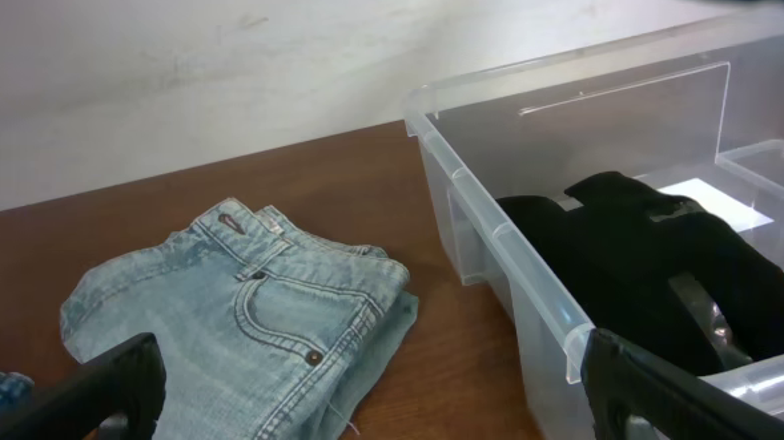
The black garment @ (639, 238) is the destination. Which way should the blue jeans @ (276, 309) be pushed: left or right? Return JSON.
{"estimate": "right"}
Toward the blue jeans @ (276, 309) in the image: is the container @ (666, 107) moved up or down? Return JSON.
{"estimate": "down"}
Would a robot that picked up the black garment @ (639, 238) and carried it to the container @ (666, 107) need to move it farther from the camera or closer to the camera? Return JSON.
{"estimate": "farther"}
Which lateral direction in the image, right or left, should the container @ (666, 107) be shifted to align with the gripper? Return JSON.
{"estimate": "left"}
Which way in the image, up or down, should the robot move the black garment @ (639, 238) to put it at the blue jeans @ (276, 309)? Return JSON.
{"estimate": "down"}
